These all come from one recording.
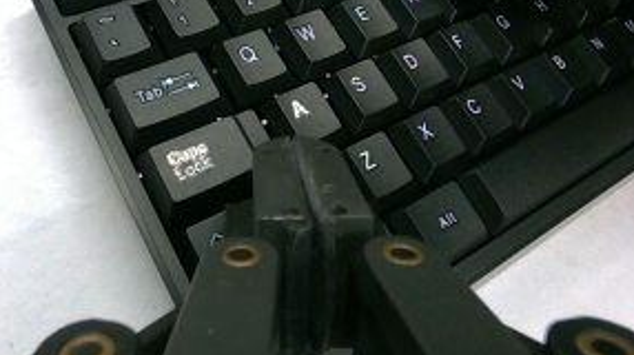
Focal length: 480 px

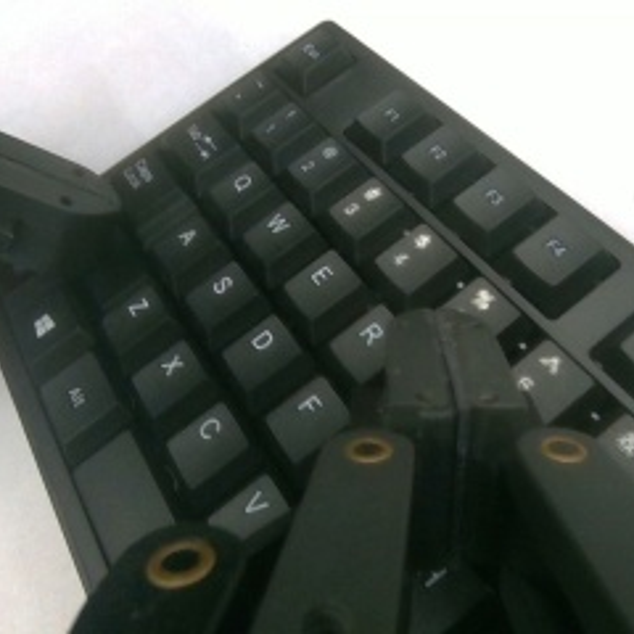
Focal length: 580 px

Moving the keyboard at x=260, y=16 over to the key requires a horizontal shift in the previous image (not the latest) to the left.
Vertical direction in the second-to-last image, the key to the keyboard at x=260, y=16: up.
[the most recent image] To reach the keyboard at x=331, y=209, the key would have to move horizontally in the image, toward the right.
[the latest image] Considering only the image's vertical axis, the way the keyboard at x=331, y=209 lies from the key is up.
